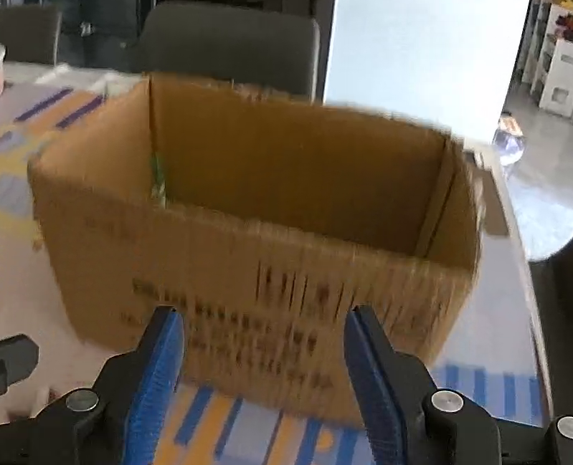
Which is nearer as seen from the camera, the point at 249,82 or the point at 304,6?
the point at 249,82

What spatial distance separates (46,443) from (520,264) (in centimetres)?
45.4

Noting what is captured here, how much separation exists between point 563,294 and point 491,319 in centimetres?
48.9

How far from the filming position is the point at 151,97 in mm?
323

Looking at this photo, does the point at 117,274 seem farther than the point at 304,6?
No

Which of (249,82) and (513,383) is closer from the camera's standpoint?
(513,383)

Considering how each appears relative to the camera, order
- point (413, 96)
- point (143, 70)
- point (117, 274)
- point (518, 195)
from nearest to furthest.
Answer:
point (117, 274) < point (143, 70) < point (413, 96) < point (518, 195)

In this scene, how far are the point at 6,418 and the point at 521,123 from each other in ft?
10.671

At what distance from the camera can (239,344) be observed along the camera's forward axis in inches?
9.38

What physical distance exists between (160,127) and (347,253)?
222 millimetres

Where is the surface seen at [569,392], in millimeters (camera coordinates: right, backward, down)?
(444, -558, 258)

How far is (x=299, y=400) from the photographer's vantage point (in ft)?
0.855

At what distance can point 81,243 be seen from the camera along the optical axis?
0.225 m

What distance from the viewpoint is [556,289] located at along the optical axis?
2.382 feet

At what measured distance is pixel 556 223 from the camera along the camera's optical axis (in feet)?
5.996

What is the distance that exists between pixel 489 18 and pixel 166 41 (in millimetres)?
972

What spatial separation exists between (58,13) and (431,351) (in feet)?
3.184

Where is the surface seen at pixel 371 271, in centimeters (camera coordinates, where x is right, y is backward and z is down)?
(3.5, -17.9, 1.6)

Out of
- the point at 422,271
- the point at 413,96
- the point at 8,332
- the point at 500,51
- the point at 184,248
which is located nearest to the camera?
the point at 422,271

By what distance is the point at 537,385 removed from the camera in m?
0.301

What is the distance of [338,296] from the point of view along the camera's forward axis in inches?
7.58

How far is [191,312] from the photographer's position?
23.1 centimetres

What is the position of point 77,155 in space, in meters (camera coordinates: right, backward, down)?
(-0.129, -0.248, -0.046)
